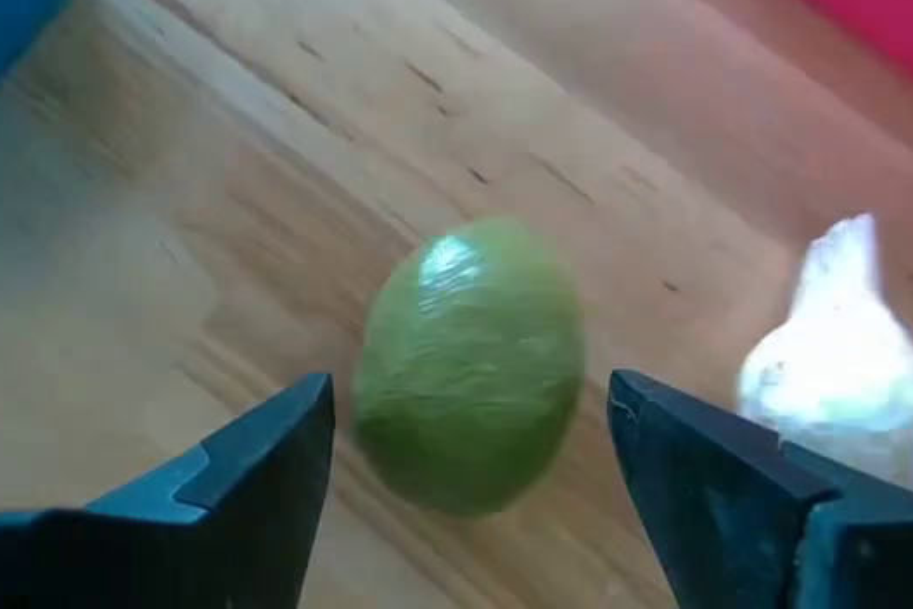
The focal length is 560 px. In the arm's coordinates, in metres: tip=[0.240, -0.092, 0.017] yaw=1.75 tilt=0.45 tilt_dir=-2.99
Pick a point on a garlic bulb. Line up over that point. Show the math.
Garlic bulb: pixel (842, 384)
Spot straight below the gripper: (483, 393)
Gap right in the image ≈ 0.075 m
Gap up in the image ≈ 0.001 m
Image right, in the arm's axes = (cos(yaw), sin(yaw)) = (cos(1.75), sin(1.75)) = (-0.178, 0.984)
Image up, in the arm's axes = (-sin(yaw), cos(yaw)) = (-0.984, -0.178)
Move = gap right × image right + gap up × image up = 0.075 × (-0.178, 0.984) + 0.001 × (-0.984, -0.178) = (-0.014, 0.074) m
New position = tip + move = (0.240, -0.092) + (-0.014, 0.074) = (0.226, -0.018) m
Length of the move = √((-0.014)² + 0.074²) = 0.075 m
Lined up before the move (within 0.02 m)? 0.075 ≥ 0.02, so no
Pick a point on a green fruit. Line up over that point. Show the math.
Green fruit: pixel (471, 369)
Spot straight below the gripper: (483, 393)
Gap right in the image ≈ -0.002 m
Gap up in the image ≈ 0.004 m
Image right, in the arm's axes = (cos(yaw), sin(yaw)) = (cos(1.75), sin(1.75)) = (-0.178, 0.984)
Image up, in the arm's axes = (-sin(yaw), cos(yaw)) = (-0.984, -0.178)
Move = gap right × image right + gap up × image up = -0.002 × (-0.178, 0.984) + 0.004 × (-0.984, -0.178) = (-0.004, -0.003) m
New position = tip + move = (0.240, -0.092) + (-0.004, -0.003) = (0.236, -0.095) m
Length of the move = √((-0.004)² + (-0.003)²) = 0.005 m
Lined up before the move (within 0.02 m)? 0.005 < 0.02, so yes
